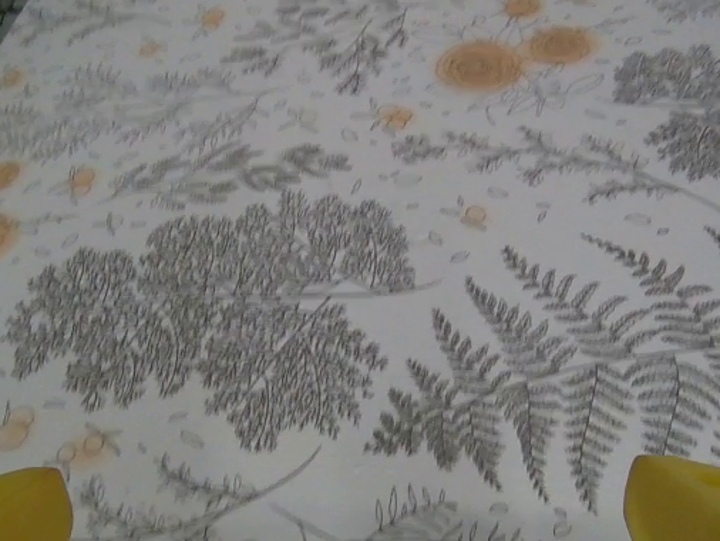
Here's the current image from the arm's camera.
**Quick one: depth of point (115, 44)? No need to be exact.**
31 cm

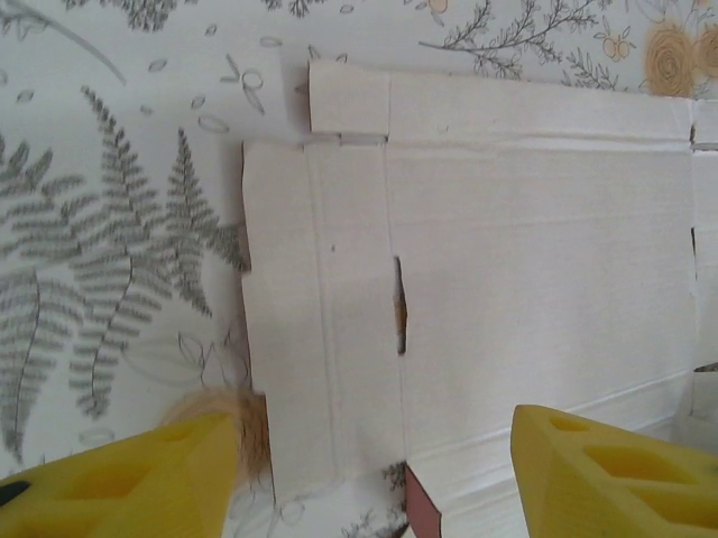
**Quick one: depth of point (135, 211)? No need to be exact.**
14 cm

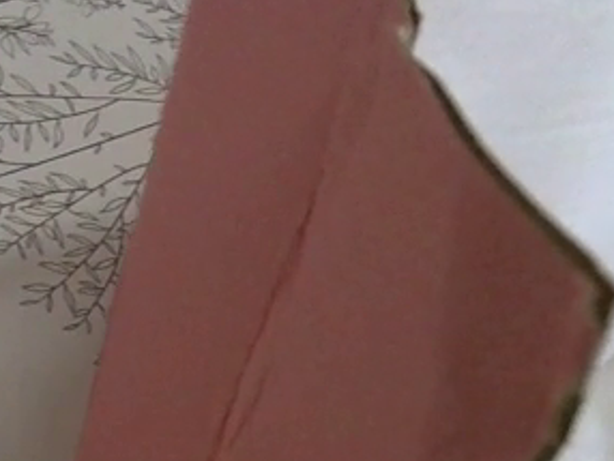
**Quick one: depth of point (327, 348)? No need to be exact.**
7 cm

